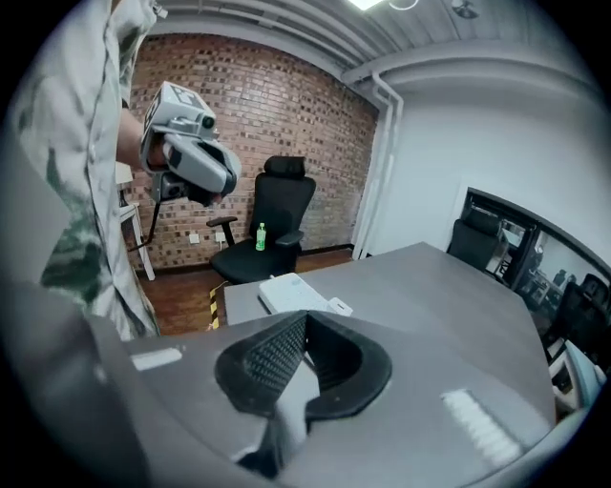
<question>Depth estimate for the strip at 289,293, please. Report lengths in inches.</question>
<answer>The strip at 289,293 sits about 9.5 in away.</answer>
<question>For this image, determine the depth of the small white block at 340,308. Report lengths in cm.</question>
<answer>About 22.4 cm.</answer>
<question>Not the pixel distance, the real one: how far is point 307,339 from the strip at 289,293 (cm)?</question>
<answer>Around 14.6 cm, point to point.</answer>
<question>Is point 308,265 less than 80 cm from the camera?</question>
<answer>Nope.</answer>
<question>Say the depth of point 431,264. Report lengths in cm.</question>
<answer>The camera is 51.2 cm from point 431,264.</answer>
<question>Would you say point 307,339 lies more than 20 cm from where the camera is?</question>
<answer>Nope.</answer>
